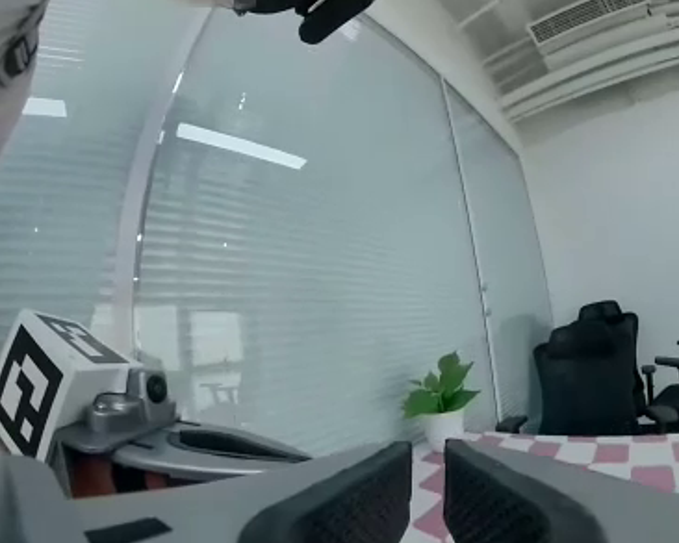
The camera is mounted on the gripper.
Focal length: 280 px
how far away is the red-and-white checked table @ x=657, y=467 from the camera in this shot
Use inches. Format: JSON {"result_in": 6.6}
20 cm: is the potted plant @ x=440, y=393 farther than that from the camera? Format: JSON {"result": true}
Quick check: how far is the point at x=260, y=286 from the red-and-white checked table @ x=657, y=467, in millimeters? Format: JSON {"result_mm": 754}
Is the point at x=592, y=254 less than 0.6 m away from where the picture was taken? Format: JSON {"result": false}
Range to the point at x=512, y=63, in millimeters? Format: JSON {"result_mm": 1817}
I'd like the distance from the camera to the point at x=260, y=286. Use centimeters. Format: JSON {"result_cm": 56.8}
